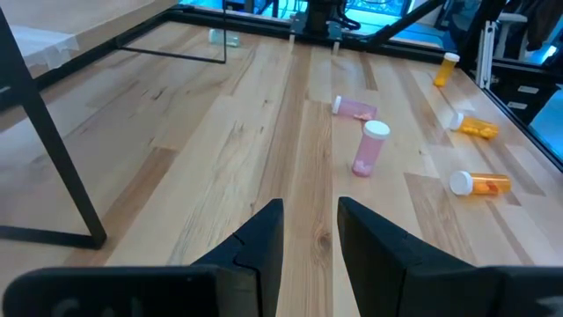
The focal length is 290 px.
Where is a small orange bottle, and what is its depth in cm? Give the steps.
Position in the image: (464, 123)
Opposite edges: (452, 120), (498, 131)
Size in pixels = sqrt((498 - 452)^2 + (131 - 120)^2) = 47 px
True size: about 6.8 cm
Depth = focal length * true size / size in pixels = 290 * 6.8 / 47 = 42.0 cm
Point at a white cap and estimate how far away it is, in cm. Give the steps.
Position in the image: (460, 179)
Opposite edges: (461, 171), (461, 195)
Size in pixels = 195 - 171 = 24 px
True size: about 2.7 cm
Depth = focal length * true size / size in pixels = 290 * 2.7 / 24 = 32.6 cm
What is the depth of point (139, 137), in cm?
33.3
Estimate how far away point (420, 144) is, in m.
0.40
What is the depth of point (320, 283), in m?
0.22
